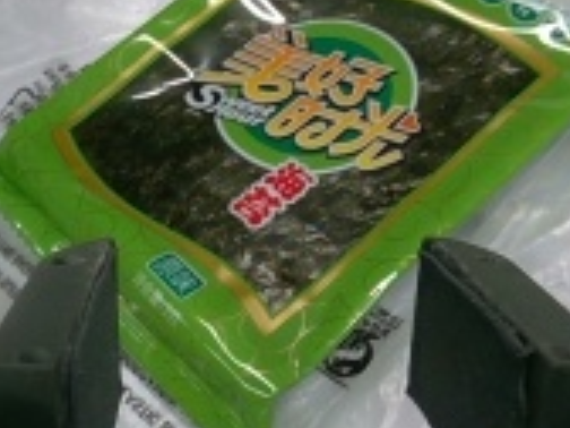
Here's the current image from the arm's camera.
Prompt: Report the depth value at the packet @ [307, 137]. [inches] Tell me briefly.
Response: Looks like 7.1 inches.

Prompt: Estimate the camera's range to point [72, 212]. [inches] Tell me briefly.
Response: 6.9 inches, roughly.

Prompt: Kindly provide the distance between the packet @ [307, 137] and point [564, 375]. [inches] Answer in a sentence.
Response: It comes to 4.5 inches.

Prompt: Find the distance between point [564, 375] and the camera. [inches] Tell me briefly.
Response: 2.8 inches or so.

